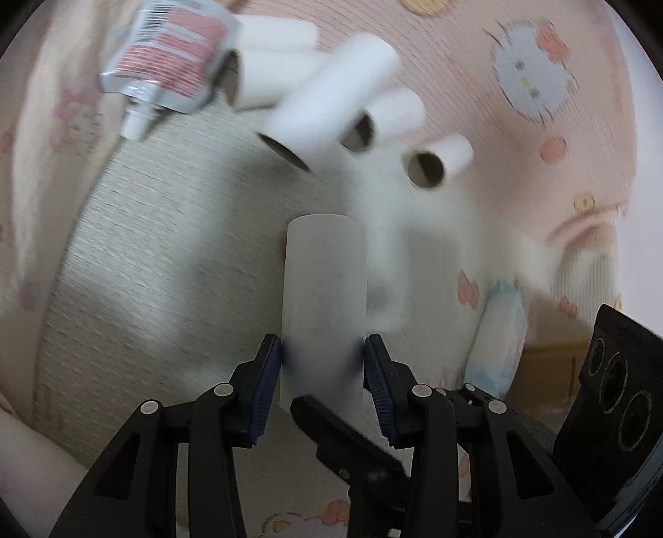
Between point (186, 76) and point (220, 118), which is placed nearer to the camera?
point (186, 76)

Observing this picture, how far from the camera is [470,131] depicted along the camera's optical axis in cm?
26.9

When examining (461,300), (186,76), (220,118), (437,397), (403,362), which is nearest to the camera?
(437,397)

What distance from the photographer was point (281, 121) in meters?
0.118

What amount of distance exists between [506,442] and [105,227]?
0.604 feet

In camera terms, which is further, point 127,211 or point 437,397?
point 127,211

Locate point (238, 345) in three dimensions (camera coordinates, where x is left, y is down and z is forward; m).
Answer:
(0.050, 0.041, 0.129)

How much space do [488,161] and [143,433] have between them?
1.432 ft

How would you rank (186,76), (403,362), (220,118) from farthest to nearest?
(403,362), (220,118), (186,76)

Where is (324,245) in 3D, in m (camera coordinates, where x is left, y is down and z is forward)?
(0.003, -0.010, 0.115)

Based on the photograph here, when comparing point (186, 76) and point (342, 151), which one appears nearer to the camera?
point (186, 76)

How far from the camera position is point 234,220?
5.44 inches

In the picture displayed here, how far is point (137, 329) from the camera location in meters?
0.100

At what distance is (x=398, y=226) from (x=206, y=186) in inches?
5.99

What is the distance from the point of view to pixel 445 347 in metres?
0.227

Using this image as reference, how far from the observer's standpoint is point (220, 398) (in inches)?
2.72

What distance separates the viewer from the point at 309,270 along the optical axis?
0.374 ft

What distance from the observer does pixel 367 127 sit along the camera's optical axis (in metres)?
0.172

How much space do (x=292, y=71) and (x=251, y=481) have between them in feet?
0.828

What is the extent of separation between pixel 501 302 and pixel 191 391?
12.69 inches

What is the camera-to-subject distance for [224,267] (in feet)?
0.431

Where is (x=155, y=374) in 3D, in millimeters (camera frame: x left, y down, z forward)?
(88, 53, 101)

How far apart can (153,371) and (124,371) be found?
1.7 centimetres
